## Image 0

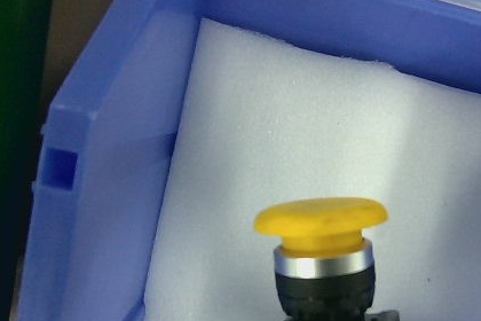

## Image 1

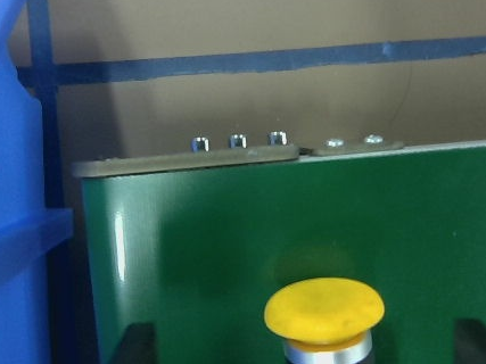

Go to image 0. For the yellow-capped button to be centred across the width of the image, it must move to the left.
